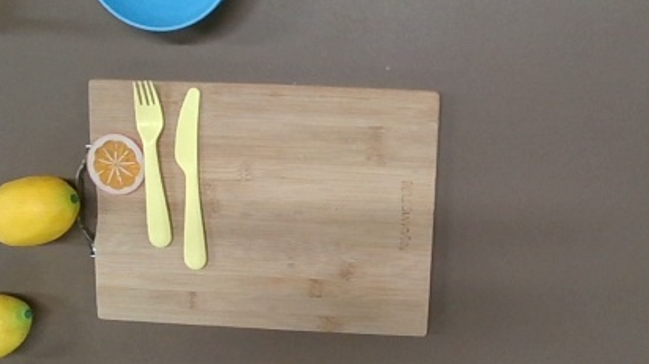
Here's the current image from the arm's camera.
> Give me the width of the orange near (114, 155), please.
5.3 cm
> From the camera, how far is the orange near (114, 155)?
57.6 cm
